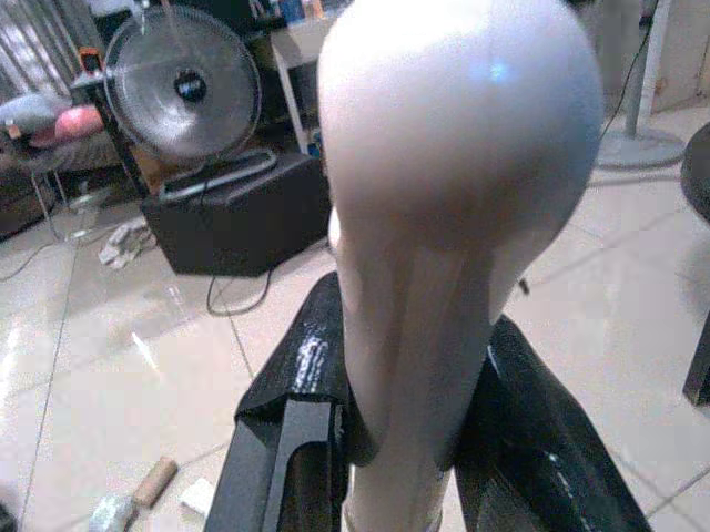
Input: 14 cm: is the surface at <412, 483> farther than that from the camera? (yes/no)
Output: no
